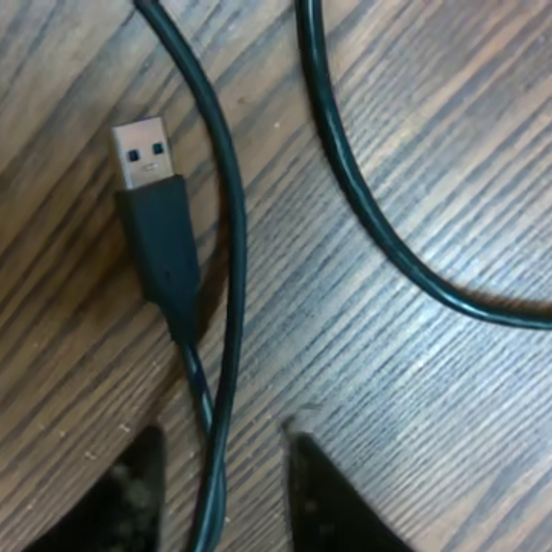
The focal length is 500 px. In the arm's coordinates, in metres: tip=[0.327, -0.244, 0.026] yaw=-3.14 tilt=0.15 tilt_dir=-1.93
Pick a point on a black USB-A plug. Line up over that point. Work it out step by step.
Black USB-A plug: at (151, 198)
Going straight down, the gripper lands at: (223, 374)
Offset right in the picture ≈ -0.016 m
Offset up in the picture ≈ 0.045 m
Picture right, in the arm's axes = (cos(yaw), sin(yaw)) = (cos(-3.14), sin(-3.14)) = (-1.000, -0.002)
Picture up, in the arm's axes = (-sin(yaw), cos(yaw)) = (0.002, -1.000)
Move = offset right × picture right + offset up × picture up = -0.016 × (-1.000, -0.002) + 0.045 × (0.002, -1.000) = (0.016, -0.045) m
New position = tip + move = (0.327, -0.244) + (0.016, -0.045) = (0.343, -0.289) m
Length of the move = √(0.016² + (-0.045)²) = 0.048 m
Lined up to begin with (within 0.02 m)? 0.048 ≥ 0.02, so no
